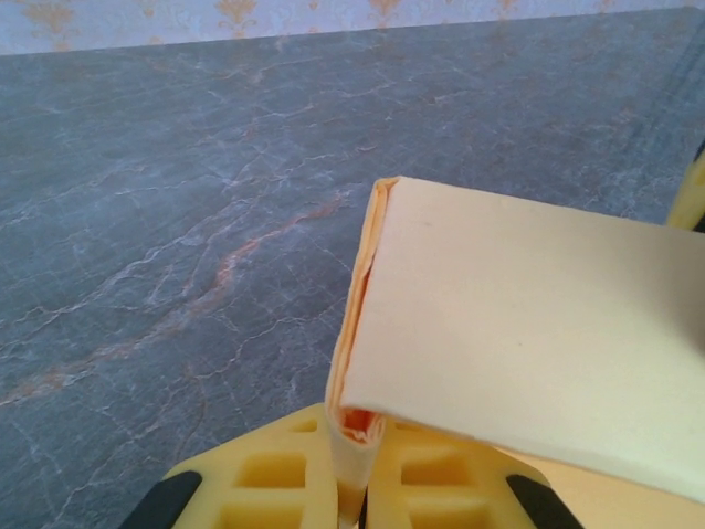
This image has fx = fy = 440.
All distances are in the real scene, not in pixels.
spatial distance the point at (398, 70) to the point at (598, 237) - 33.4cm
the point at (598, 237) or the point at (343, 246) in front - the point at (598, 237)
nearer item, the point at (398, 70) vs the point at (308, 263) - the point at (308, 263)
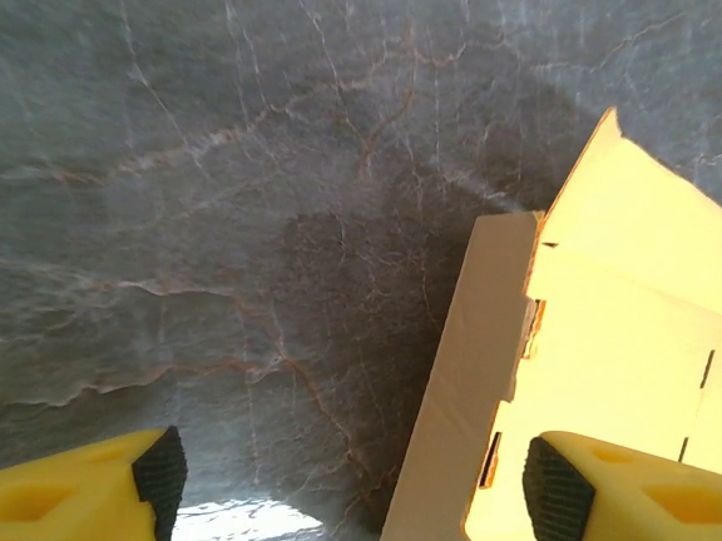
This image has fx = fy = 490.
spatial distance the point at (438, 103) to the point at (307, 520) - 12.0cm
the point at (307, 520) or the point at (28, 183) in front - the point at (28, 183)
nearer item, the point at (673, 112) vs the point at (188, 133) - the point at (188, 133)
